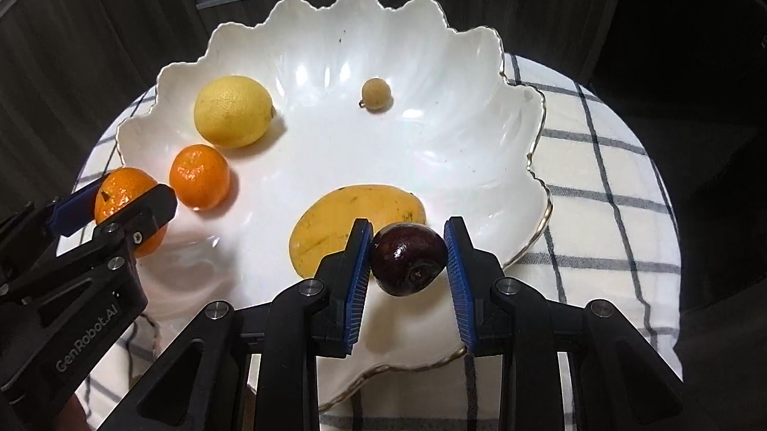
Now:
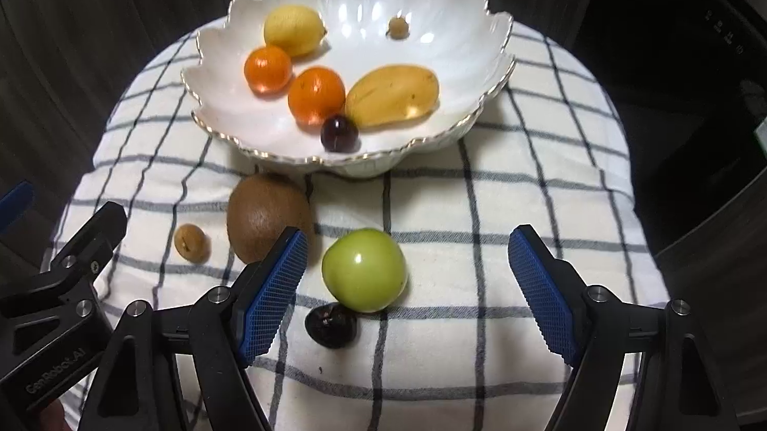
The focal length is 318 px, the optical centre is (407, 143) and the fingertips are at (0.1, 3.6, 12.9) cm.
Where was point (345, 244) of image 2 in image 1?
out of view
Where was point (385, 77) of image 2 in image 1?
[341, 216]
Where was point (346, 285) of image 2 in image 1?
out of view
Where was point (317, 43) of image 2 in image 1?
[266, 128]
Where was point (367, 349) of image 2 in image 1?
out of view
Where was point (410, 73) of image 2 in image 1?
[379, 206]
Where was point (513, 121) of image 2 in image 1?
[539, 245]
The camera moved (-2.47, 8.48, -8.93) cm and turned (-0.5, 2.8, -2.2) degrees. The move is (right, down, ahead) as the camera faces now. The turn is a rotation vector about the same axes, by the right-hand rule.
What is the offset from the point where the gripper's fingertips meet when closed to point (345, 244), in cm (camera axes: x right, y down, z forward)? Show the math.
Match in image 1: out of view, so can't triangulate
Depth ≈ 16.0 cm
Right of the camera ≈ -3.3 cm
Down from the camera ≈ 5.3 cm
Offset = (right, down, depth) - fingertips = (-3.3, 5.3, 16.0) - (0.1, 3.6, 12.9) = (-3.4, 1.7, 3.1) cm
Between the fingers? no
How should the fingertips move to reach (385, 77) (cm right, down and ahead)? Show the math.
Match in image 1: (341, 216)
Lens distortion: small
Corrected for the turn = (341, 216) rotated by (0.5, -2.8, 2.2) degrees = (322, 211)
Shift in y = 211 - 77 = 134 px
Pixels from centre = 211 - 143 = 68 px
Depth = (focal length * move down - pixels from centre * move ahead) / shift = (318 * 8.48 - 68 * (-8.93)) / 134 = (2696.64 - (-607.24)) / 134 = 3303.88 / 134 = 24.7 cm
Right of the camera = (x - centre x) * depth / focal length = (385 - 407) * 24.7 / 318 = -1.7 cm
Down from the camera = (y - centre y) * depth / focal length = (77 - 143) * 24.7 / 318 = -5.1 cm
Offset = (right, down, depth) - fingertips = (-1.7, -5.1, 24.7) - (0.1, 3.6, 12.9) = (-1.8, -8.7, 11.8) cm
Between the fingers? no
